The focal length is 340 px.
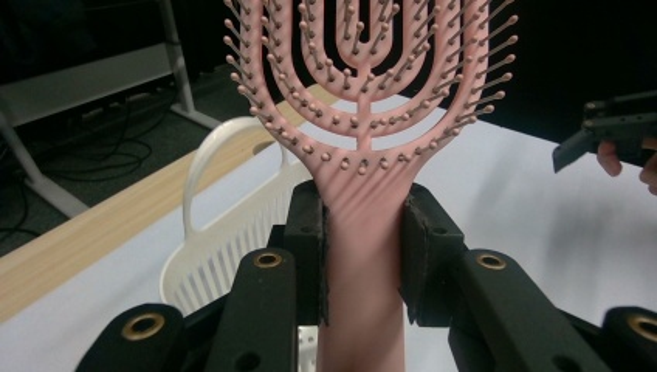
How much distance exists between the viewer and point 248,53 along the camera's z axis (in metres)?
0.080

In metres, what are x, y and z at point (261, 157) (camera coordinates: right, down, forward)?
(-0.090, -0.038, 0.459)

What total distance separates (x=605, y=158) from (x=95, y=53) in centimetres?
176.9

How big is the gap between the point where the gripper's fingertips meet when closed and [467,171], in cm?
37.9

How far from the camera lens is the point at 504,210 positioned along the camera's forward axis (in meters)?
0.391

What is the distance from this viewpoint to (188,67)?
216.1cm

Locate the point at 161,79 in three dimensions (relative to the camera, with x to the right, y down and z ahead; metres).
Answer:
(-0.983, -0.629, 1.987)

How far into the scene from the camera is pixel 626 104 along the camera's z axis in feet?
0.963

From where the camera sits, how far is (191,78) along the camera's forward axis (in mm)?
2208

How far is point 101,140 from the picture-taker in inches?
64.12

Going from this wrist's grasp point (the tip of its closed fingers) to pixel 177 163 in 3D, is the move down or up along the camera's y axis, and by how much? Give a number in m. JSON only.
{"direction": "up", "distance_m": 0.036}

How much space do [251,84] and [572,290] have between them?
356mm

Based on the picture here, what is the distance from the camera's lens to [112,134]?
1.673m

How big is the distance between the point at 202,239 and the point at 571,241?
370 mm

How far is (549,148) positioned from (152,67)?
1751 millimetres

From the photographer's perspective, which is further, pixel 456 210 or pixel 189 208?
pixel 456 210

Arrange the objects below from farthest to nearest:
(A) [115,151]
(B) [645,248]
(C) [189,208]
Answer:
(A) [115,151]
(B) [645,248]
(C) [189,208]

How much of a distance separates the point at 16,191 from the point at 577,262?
181.4cm

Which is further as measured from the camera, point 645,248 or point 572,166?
point 572,166

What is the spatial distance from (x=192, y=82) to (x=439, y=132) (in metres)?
2.390

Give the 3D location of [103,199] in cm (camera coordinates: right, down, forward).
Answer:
(-88.7, 5.5, 132.0)

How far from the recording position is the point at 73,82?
141.0 cm

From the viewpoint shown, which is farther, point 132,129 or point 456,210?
point 132,129

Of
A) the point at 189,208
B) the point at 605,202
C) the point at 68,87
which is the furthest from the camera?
the point at 68,87

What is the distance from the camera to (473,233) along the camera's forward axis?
1.183 ft

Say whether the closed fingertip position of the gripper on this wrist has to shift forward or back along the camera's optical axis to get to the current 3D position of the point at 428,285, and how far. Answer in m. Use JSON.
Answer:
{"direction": "back", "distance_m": 0.040}

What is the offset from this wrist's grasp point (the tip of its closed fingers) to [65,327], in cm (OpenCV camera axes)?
(-21.3, 10.4, 14.5)
